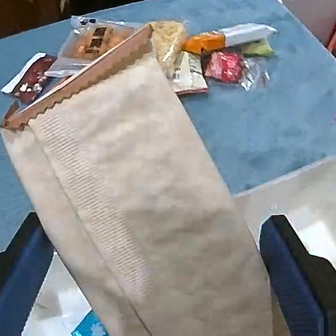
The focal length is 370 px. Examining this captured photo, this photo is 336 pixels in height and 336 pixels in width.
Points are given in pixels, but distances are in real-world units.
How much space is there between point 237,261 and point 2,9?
164.7 centimetres

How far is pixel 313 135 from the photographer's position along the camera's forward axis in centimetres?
42.2

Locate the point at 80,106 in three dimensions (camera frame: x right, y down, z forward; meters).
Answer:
(-0.024, -0.017, 0.099)

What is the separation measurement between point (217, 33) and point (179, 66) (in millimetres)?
66

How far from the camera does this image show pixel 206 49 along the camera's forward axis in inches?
17.61

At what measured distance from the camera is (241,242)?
105mm

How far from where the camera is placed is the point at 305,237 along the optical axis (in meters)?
0.36

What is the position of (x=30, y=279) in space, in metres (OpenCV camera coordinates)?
(-0.036, 0.030, 0.090)

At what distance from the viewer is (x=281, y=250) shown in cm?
9.9

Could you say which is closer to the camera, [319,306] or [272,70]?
[319,306]

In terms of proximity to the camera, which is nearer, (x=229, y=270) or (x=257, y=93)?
(x=229, y=270)

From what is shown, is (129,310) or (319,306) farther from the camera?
(129,310)

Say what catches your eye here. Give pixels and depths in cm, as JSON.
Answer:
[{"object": "long tan paper snack packet", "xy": [137, 218], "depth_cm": 9.9}, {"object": "white tray", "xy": [310, 193], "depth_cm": 34.3}]

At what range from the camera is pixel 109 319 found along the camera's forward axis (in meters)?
0.10

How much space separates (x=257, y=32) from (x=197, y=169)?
40.7 cm

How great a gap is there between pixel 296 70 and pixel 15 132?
0.45 m

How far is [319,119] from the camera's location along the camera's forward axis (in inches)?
17.13

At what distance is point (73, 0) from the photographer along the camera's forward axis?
3.638 ft
